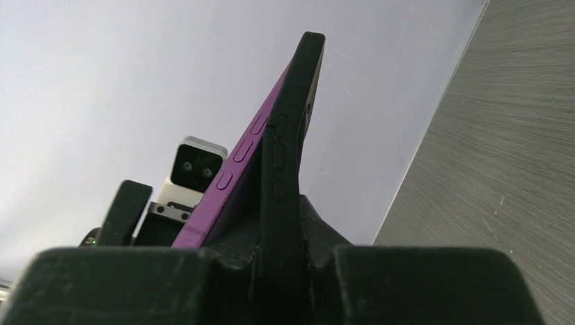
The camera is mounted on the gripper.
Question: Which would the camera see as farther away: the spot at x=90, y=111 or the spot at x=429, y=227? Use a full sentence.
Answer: From the camera's viewpoint, the farther of the spot at x=90, y=111 and the spot at x=429, y=227 is the spot at x=90, y=111.

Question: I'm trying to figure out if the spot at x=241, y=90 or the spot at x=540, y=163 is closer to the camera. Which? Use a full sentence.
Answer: Depth-wise, of the spot at x=241, y=90 and the spot at x=540, y=163, the nearer is the spot at x=540, y=163.

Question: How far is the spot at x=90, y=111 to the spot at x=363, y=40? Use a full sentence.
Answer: The Euclidean distance from the spot at x=90, y=111 to the spot at x=363, y=40 measures 59.5 centimetres.

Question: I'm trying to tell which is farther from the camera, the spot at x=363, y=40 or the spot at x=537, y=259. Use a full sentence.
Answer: Of the spot at x=363, y=40 and the spot at x=537, y=259, the one with the larger depth is the spot at x=363, y=40.

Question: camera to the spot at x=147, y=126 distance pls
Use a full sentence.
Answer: In this image, the depth of the spot at x=147, y=126 is roughly 65.3 centimetres.

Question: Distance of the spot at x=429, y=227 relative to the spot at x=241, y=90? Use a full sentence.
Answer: A string stretched from the spot at x=241, y=90 to the spot at x=429, y=227 would measure 45.4 centimetres.

